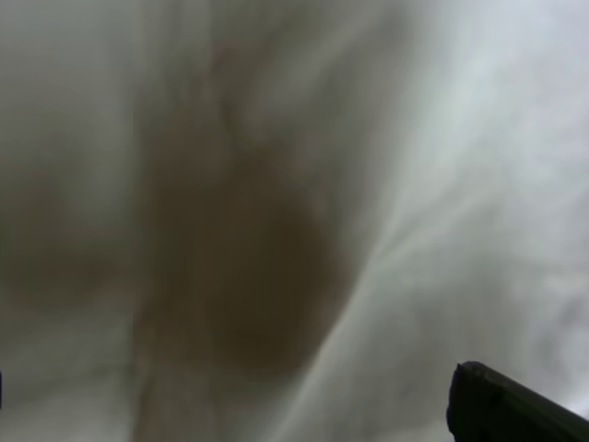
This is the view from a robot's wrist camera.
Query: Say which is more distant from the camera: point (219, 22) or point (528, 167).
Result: Point (528, 167).
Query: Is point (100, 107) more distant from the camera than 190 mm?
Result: No.
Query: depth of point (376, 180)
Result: 113 mm.
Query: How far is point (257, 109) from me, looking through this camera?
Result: 102 mm.
